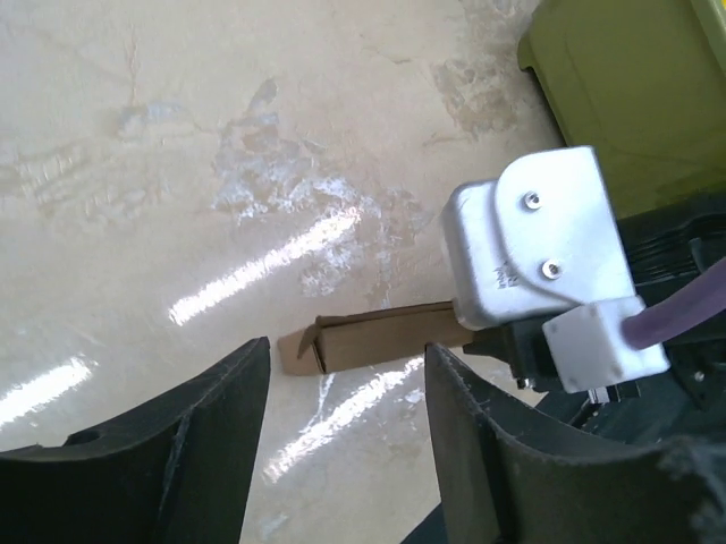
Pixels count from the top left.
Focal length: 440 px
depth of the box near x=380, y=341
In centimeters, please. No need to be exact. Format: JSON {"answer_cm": 24}
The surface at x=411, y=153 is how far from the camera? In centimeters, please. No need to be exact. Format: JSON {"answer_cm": 37}
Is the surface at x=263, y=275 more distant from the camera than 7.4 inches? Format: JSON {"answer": true}
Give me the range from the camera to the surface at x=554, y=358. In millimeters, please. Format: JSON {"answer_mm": 111}
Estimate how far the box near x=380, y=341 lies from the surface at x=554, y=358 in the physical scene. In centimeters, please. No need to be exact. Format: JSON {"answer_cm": 13}
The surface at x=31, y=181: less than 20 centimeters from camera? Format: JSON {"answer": false}
